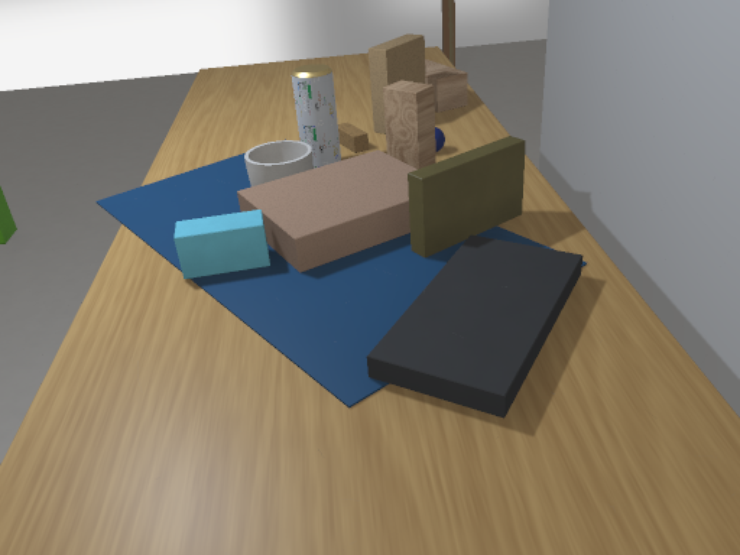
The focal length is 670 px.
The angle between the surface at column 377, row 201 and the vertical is 89°.
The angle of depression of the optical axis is 31°.
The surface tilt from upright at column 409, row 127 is 0°.
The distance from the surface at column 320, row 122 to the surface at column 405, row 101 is 125 mm.
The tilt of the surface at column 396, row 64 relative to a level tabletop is 90°.
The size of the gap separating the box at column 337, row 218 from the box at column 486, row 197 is 27 mm.
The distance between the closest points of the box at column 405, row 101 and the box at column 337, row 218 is 10 mm.
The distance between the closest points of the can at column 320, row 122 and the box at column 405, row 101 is 78 mm.
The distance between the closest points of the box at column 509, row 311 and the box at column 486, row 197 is 24 mm.
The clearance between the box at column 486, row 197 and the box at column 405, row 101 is 125 mm.
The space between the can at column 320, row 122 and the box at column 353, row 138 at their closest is 37 mm.
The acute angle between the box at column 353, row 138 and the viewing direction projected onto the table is 26°.
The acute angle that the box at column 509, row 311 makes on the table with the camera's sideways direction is 61°.
